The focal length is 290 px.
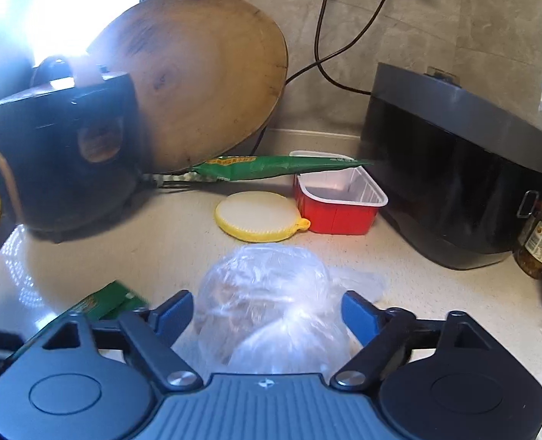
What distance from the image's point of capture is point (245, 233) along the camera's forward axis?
0.329m

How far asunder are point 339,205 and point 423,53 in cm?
48.9

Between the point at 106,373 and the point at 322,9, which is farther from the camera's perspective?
the point at 322,9

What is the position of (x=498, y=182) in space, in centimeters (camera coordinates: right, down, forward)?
(26.3, -4.7, 25.0)

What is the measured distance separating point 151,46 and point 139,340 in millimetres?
464

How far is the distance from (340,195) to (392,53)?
0.357m

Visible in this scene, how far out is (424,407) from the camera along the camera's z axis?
0.043 meters

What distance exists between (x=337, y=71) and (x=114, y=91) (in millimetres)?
432

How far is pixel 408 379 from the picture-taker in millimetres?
53

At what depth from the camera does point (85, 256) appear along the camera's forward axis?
27.6cm

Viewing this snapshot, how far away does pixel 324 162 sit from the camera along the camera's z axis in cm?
36.1

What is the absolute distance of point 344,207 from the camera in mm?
334

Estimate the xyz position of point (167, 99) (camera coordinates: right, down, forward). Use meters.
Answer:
(-0.159, -0.187, 0.391)

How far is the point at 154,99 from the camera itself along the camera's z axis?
390 millimetres

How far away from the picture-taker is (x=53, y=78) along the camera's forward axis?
0.916 feet

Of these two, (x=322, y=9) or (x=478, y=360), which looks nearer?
(x=478, y=360)

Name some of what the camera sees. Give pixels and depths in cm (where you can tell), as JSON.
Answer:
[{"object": "jar", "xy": [541, 243]}, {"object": "wooden board", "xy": [205, 81], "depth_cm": 38.6}, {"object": "red tray", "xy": [340, 205], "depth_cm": 33.1}, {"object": "dark appliance", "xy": [455, 182], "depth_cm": 28.6}, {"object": "crumpled clear plastic bag", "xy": [263, 293]}]

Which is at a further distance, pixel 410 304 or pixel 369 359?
pixel 410 304
